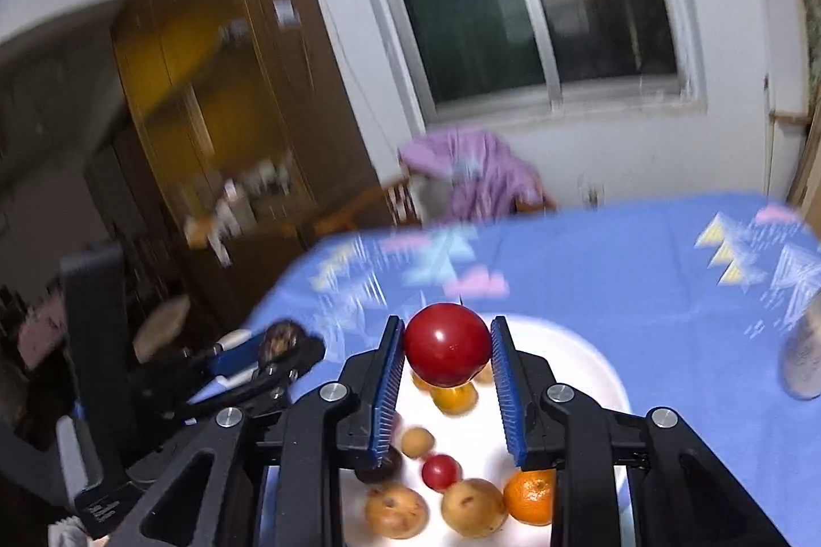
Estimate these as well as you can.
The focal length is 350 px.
[request] Suppose a depth sensor's output is colored so far things are bright and near things are dark. Which of the orange at pixel <526, 493> or the red cherry tomato at pixel <447, 341> shows up darker?
[reply] The red cherry tomato.
[request] With image rows numbered from the top starting at zero, is the row number of the orange at pixel <526, 493> smaller than that of the red cherry tomato at pixel <447, 341>?
[reply] No.
